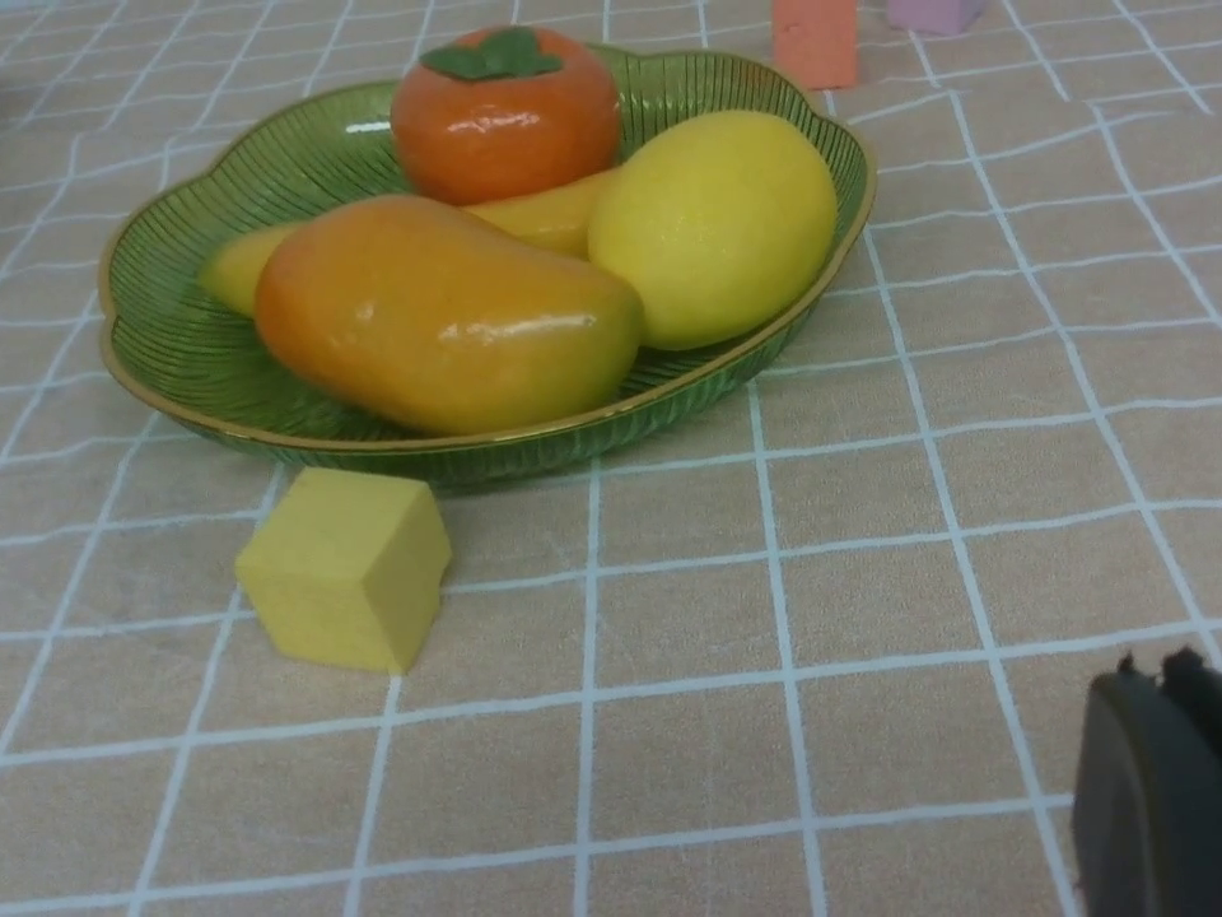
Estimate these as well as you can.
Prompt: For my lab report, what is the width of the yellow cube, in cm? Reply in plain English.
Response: 4.8 cm or so.

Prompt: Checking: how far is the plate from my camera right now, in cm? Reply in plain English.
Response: Close to 36.6 cm.

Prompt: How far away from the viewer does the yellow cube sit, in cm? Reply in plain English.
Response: Looks like 26.8 cm.

